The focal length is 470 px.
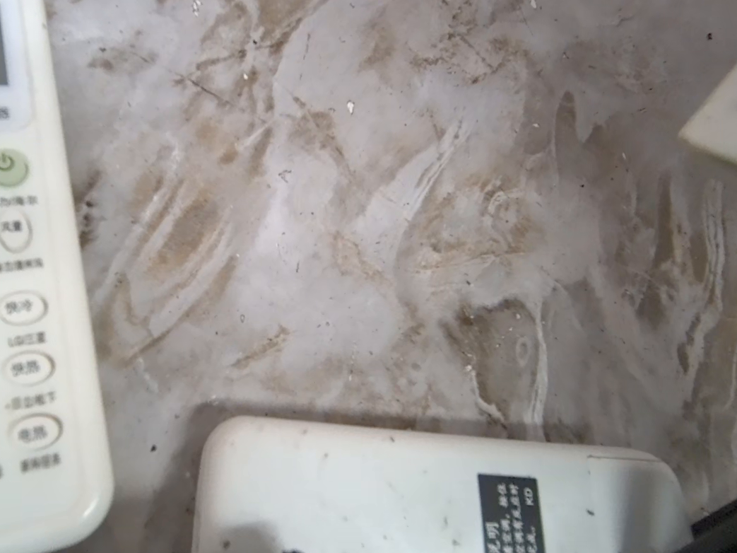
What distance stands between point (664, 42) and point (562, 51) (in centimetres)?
6.3

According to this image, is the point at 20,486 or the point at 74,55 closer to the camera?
the point at 20,486

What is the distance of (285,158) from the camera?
149 millimetres

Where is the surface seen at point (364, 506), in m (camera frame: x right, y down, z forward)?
(-0.001, 0.048, 0.106)

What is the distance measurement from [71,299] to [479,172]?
0.142 meters

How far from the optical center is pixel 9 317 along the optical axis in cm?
7.7

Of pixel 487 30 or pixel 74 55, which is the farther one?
pixel 487 30

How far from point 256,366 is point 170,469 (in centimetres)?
3.3

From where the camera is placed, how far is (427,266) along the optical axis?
160 mm

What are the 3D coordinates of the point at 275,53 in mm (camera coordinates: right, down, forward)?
(-32, -69, 161)

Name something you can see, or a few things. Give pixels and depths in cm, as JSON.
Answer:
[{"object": "white remote", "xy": [415, 532], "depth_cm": 11.0}]

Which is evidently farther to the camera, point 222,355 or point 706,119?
point 706,119

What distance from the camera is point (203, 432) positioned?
0.362ft

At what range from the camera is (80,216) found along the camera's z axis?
0.112 m

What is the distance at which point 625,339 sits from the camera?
18.9 cm

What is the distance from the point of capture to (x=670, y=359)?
0.195 m

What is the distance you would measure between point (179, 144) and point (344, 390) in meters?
0.082

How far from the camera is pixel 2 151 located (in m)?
0.087
